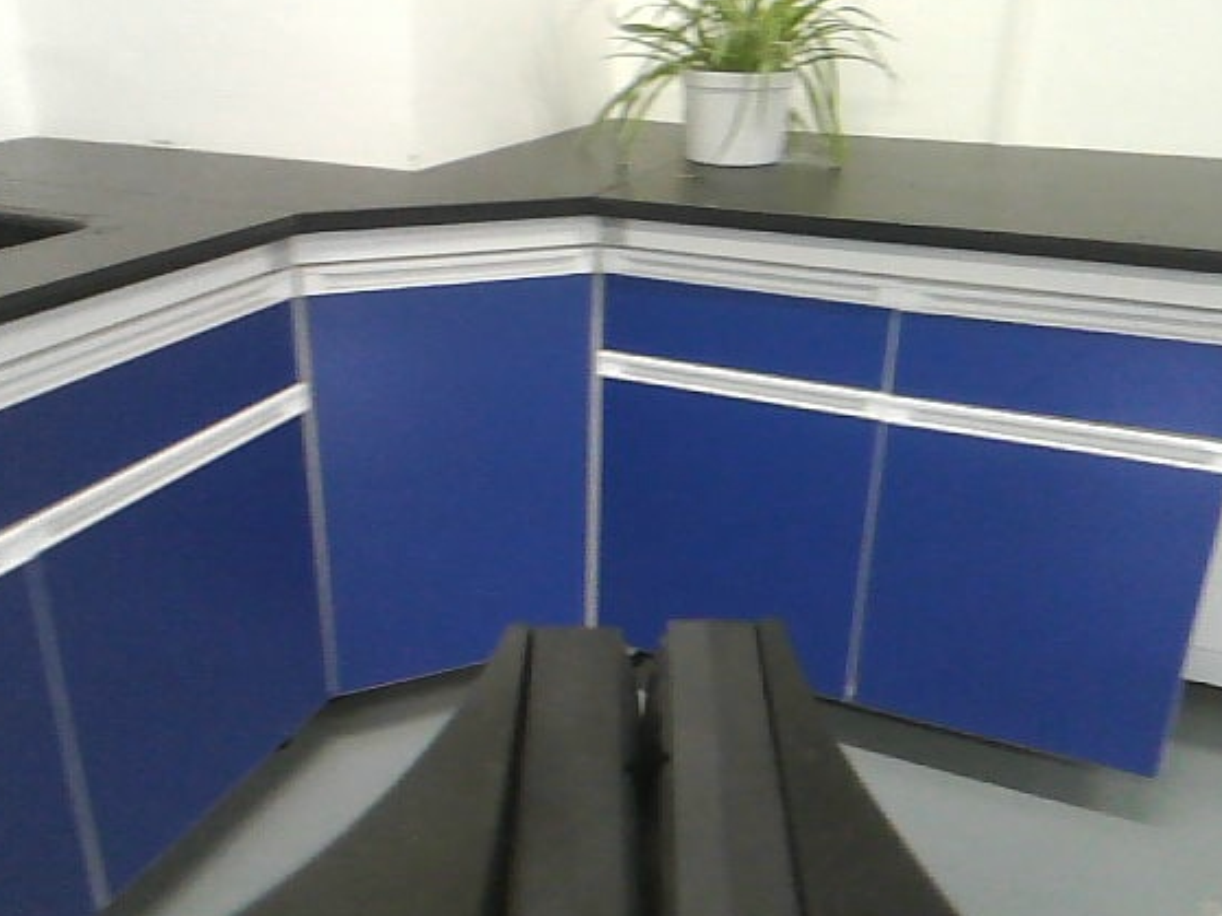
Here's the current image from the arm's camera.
From the image, the width of the white pot located at (735, 110) is estimated at 0.14 m.
